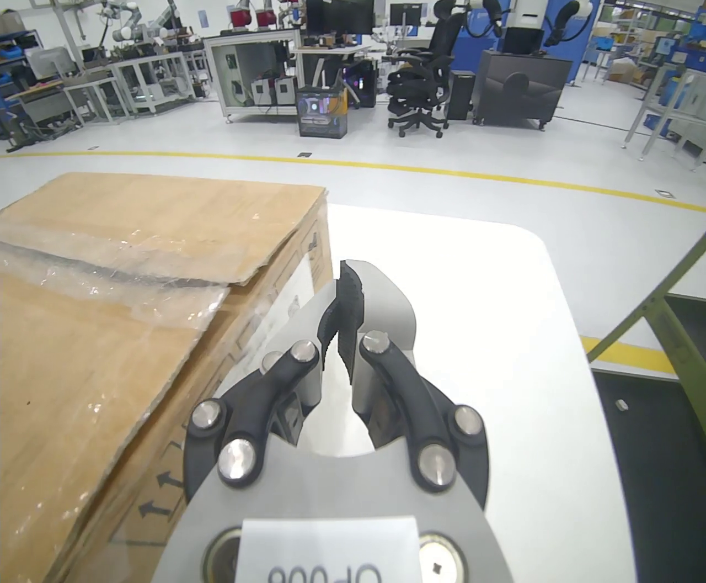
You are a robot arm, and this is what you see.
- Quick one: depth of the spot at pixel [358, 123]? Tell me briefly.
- Close to 2.88 m.
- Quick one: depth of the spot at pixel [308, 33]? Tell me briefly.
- Close to 2.42 m.
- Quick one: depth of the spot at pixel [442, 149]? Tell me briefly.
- Close to 2.25 m.
